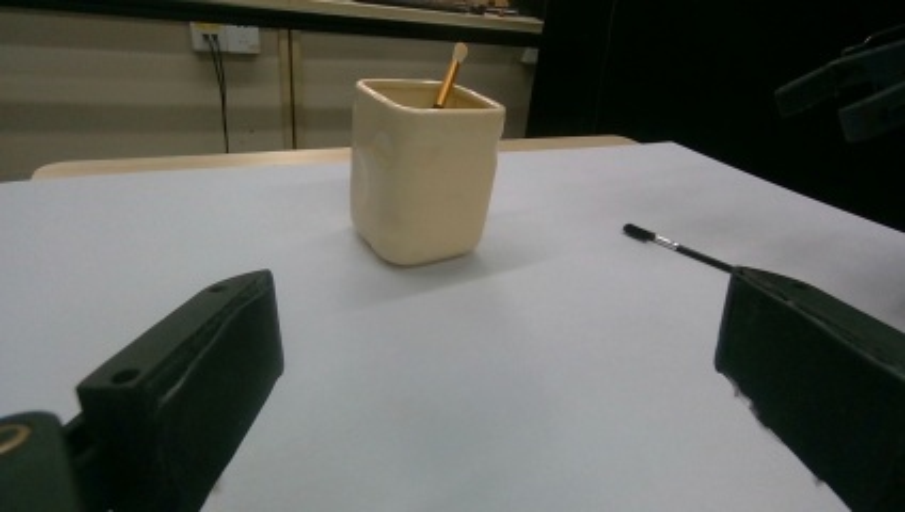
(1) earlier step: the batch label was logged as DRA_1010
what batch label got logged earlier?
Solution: DRA_1010
(2) Not the length, the width: how wide is the cup located at (425,169)? Roughly is fine. Write numbers in words.
Solution: Ten centimetres.
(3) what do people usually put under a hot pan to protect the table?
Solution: a trivet
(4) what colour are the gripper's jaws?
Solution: black
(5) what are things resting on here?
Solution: a white-covered table
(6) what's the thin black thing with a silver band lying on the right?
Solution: a small brush
(7) please estimate depth for the cup located at (425,169)
Roughly is fine. Write numbers in words.
Solution: Twenty-eight centimetres.
